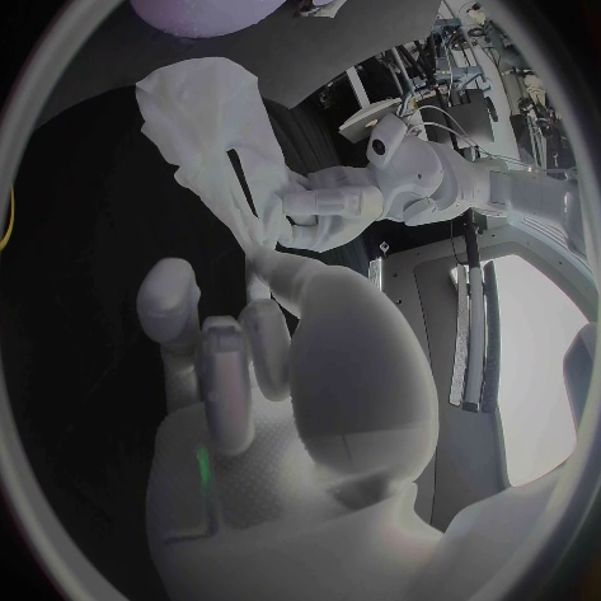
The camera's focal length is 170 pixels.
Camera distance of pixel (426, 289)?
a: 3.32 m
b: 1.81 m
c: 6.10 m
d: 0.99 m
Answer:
b
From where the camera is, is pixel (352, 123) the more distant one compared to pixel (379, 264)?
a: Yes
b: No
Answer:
b
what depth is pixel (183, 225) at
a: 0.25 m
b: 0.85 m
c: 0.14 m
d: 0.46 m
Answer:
d
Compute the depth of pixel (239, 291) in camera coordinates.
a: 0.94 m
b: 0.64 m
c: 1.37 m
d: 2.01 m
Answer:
b
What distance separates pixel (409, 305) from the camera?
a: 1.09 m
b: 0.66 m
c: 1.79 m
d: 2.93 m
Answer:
c
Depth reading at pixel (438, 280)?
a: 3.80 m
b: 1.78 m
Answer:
b
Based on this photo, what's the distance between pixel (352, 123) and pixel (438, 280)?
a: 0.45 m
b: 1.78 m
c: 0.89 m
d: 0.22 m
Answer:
b
